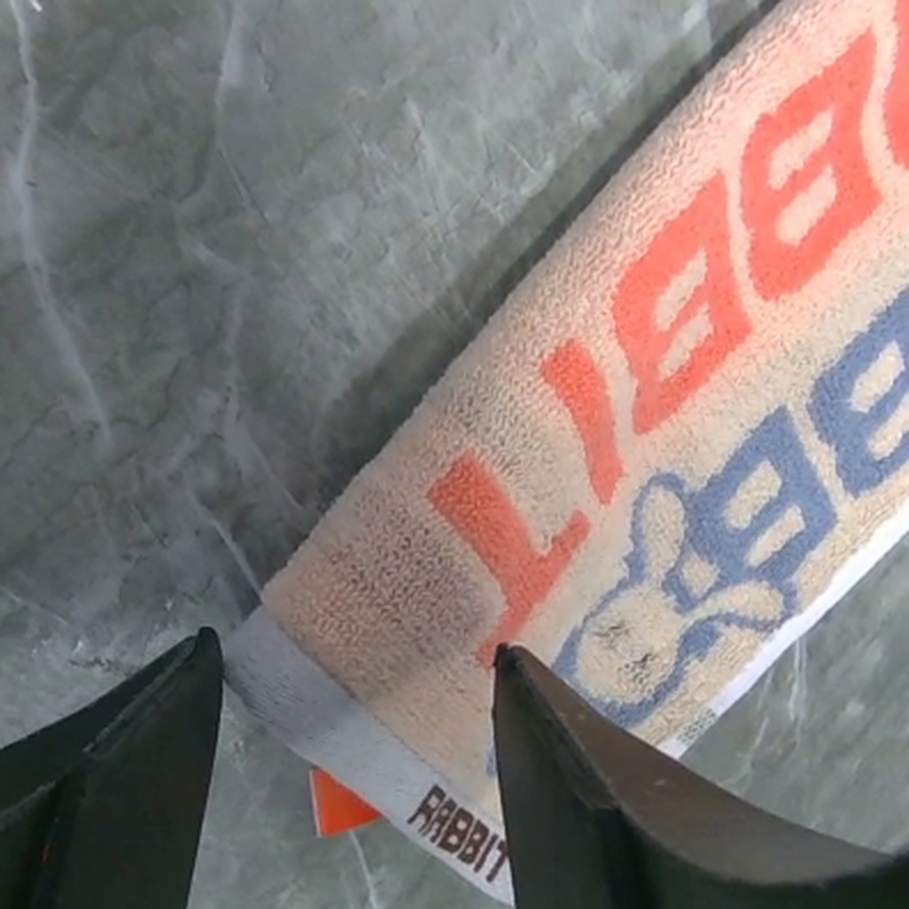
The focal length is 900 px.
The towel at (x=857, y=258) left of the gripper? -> no
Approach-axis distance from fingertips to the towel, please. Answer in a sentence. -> I'd say 86 millimetres.
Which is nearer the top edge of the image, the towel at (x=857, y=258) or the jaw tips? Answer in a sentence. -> The towel at (x=857, y=258) is nearer the top of the image than the jaw tips.
